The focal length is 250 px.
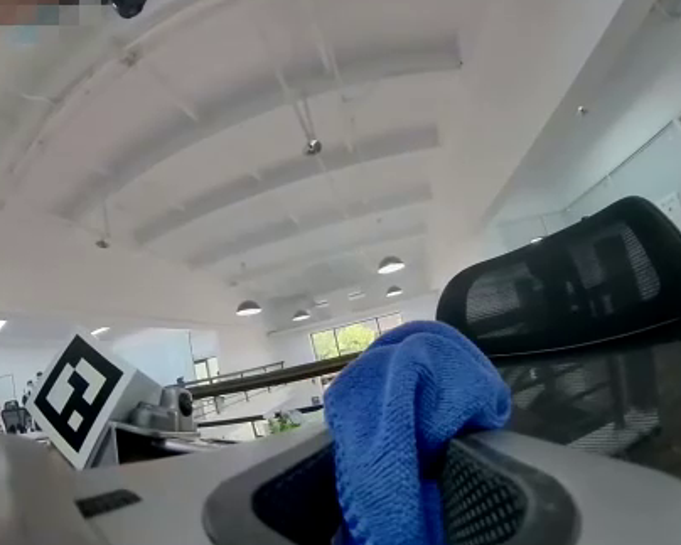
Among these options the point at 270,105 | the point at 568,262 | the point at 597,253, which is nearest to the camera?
the point at 597,253

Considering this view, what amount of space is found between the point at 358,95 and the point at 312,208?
2.316 m

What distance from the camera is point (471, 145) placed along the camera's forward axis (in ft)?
8.630

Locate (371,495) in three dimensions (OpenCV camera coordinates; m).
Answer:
(0.007, 0.069, 0.063)

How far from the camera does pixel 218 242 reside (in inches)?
199.22

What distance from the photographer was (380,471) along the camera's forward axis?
0.213 feet

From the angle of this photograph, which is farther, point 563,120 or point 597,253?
point 563,120

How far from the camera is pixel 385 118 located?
3.066m

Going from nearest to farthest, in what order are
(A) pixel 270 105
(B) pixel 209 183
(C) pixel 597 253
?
(C) pixel 597 253
(A) pixel 270 105
(B) pixel 209 183

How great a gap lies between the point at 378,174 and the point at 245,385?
12.374 ft

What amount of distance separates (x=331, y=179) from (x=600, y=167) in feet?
12.801

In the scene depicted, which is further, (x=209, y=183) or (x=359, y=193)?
(x=359, y=193)

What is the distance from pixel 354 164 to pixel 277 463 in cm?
413.5

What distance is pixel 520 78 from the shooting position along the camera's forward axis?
1.398m

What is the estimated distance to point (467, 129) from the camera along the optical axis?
2.566 meters

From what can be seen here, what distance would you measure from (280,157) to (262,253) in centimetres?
247.9

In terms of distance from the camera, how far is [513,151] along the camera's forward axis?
5.960 feet

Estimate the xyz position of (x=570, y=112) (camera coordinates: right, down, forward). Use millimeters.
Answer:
(1493, -1163, 1172)

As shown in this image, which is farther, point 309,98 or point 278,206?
point 278,206

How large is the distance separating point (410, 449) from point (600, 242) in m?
0.336

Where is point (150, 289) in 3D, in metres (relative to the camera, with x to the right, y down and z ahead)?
(-3.809, 0.263, 4.694)

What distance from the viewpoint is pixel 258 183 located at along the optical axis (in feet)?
12.862

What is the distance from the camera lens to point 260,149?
328.2 cm
